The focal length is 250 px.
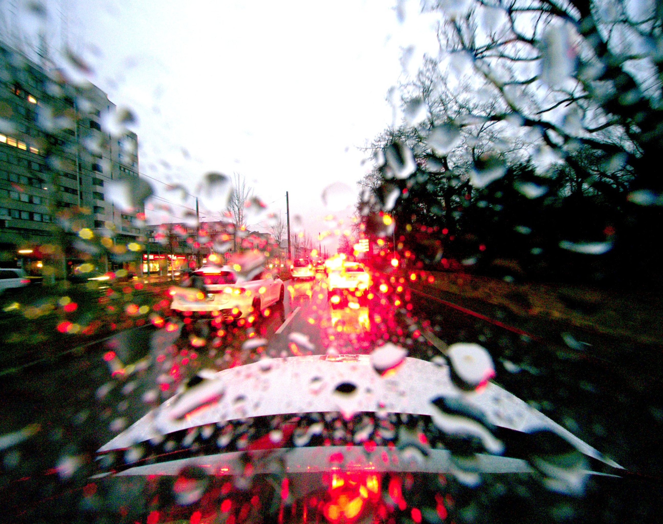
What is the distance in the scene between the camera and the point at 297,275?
2044 centimetres

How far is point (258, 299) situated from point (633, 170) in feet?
37.5

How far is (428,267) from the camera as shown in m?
16.0

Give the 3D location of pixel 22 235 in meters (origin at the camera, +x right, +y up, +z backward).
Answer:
(-36.31, 2.82, -28.67)

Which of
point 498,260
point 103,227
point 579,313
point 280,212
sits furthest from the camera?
point 103,227

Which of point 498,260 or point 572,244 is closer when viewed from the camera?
point 572,244

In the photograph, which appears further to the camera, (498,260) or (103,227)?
(103,227)

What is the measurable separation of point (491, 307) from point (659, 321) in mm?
3630

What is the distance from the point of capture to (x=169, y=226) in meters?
25.5

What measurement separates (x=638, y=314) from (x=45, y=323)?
41.0ft

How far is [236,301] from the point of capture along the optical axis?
5.42 m

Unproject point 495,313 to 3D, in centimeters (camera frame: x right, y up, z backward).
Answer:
(413, -134, -642)

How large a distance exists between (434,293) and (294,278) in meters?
12.6

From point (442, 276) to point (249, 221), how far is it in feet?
37.3

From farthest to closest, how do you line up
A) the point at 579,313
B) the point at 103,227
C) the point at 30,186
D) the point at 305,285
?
the point at 103,227 → the point at 305,285 → the point at 30,186 → the point at 579,313

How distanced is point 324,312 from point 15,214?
6045 cm

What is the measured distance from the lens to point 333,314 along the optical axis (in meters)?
10.1

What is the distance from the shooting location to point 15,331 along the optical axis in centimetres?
560

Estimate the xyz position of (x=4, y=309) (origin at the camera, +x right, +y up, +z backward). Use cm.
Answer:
(-1218, -178, -911)

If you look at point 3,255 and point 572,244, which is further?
point 3,255

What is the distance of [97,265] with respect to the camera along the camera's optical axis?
44.7 meters

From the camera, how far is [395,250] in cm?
2532

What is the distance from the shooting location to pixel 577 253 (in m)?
5.93
